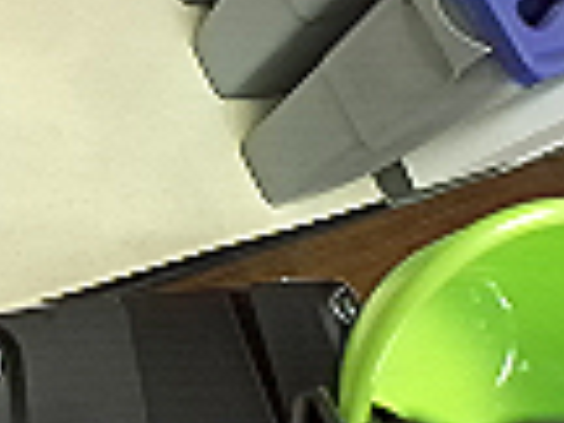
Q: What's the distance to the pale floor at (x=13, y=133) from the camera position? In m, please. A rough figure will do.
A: Depth: 0.86 m.
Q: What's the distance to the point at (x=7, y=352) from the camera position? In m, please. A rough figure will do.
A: Depth: 0.49 m.
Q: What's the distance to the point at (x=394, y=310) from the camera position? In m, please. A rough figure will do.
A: Depth: 0.17 m.
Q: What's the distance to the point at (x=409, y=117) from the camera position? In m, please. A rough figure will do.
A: Depth: 0.84 m.
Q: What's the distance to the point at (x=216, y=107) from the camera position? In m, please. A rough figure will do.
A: Depth: 1.13 m.
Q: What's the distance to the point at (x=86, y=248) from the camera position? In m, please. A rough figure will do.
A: Depth: 0.91 m.
